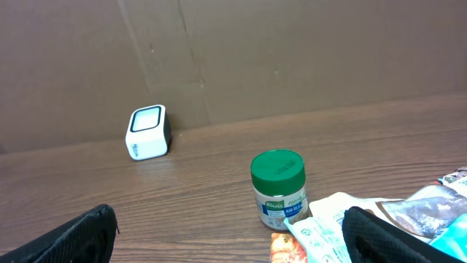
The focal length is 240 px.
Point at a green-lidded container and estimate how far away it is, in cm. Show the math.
Position in the image: (278, 165)
Opposite edges: (255, 193), (304, 186)
Apparent size = √((304 - 255)² + (193 - 186)²) = 49 px
True size ≈ 5.7 cm
Distance from the camera = focal length × true size / apparent size = 240 × 5.7 / 49 = 27.9 cm
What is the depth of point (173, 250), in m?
0.305
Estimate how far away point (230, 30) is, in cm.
53.5
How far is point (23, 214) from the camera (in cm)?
44.8
